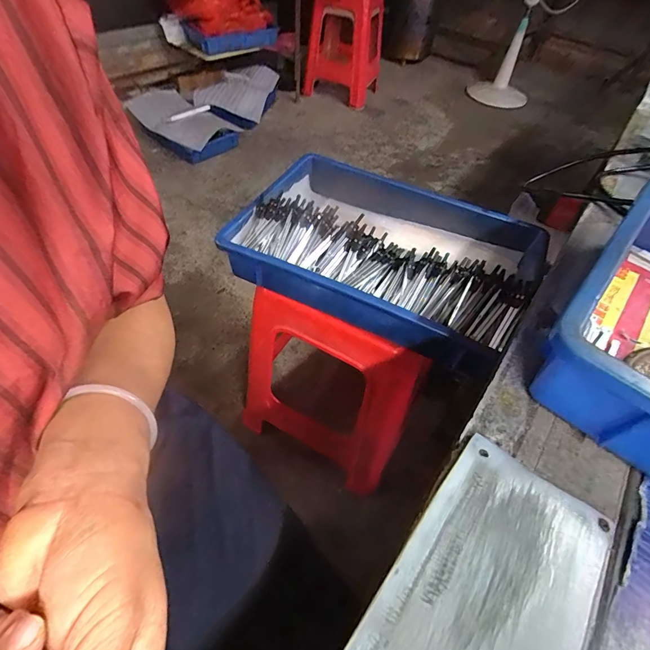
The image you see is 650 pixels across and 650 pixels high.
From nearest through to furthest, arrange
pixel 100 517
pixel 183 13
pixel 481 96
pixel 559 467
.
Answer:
1. pixel 100 517
2. pixel 559 467
3. pixel 183 13
4. pixel 481 96

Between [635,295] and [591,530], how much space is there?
239 mm

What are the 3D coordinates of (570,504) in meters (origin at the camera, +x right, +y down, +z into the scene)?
(0.153, 0.112, 0.234)

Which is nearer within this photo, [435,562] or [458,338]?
[435,562]

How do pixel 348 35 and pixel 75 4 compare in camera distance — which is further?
pixel 348 35

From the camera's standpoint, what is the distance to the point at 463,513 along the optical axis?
0.226m

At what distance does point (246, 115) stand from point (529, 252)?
1507 mm

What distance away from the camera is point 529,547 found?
0.217 metres

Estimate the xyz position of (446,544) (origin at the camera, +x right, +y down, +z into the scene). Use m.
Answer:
(0.070, 0.126, 0.215)

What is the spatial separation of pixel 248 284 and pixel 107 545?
1024mm

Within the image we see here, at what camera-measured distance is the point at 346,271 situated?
527mm

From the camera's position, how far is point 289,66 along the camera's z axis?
180.4 centimetres

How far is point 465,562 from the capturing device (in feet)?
0.687

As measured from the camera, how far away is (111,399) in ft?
0.763

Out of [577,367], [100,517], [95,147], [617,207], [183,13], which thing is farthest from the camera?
[183,13]

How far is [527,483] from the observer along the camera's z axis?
0.788ft

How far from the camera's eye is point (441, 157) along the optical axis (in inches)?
62.43

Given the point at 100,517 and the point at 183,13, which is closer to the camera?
the point at 100,517

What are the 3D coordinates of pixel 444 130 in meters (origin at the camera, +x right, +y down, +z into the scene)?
(0.541, -0.880, 1.701)

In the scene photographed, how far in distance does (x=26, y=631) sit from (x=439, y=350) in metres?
0.431

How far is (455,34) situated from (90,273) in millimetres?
2541

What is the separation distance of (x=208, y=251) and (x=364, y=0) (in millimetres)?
1246

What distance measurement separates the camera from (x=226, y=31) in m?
1.624
